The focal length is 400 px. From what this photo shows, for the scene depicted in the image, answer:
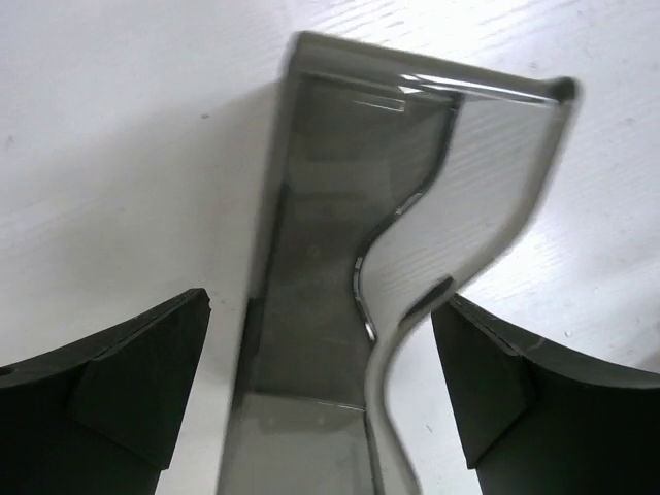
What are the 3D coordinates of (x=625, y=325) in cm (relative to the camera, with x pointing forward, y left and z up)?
(20.8, -15.3, -3.8)

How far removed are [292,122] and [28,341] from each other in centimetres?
15.0

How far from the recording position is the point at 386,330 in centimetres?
19.3

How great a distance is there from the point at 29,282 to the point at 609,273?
0.265 meters

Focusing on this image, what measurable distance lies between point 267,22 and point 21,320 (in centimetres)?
16.0

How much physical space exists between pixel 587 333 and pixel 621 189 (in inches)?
2.97

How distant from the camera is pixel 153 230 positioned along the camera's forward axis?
0.541ft

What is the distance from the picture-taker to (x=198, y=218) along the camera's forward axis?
0.542ft

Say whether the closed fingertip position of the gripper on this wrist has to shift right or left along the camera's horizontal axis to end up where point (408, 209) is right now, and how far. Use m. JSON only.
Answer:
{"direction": "right", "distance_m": 0.038}

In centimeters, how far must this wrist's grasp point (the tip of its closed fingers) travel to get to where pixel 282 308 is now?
3.8

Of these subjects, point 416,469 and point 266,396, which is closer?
point 266,396

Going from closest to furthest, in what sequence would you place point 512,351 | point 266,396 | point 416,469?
1. point 512,351
2. point 266,396
3. point 416,469

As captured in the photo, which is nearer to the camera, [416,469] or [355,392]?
[355,392]

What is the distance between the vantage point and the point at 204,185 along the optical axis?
0.528 ft

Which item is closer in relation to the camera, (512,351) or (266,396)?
(512,351)

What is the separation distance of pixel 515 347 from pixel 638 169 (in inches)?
5.70

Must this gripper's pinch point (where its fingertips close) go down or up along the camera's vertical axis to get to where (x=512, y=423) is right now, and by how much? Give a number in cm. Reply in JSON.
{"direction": "down", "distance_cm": 1.9}

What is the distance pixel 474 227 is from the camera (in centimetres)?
18.0

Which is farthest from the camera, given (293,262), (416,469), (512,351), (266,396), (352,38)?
(416,469)

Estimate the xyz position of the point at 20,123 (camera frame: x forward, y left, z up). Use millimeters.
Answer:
(146, 115, 48)

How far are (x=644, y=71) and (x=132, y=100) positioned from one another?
203mm

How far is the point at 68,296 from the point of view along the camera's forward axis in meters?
0.171

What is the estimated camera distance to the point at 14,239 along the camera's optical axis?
16.0 centimetres

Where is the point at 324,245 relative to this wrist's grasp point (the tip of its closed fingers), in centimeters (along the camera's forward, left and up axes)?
(2.4, -0.2, 1.9)

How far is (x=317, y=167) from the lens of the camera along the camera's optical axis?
0.162m

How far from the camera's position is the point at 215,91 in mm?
150

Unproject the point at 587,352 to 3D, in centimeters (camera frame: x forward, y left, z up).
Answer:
(21.2, -13.5, -5.2)
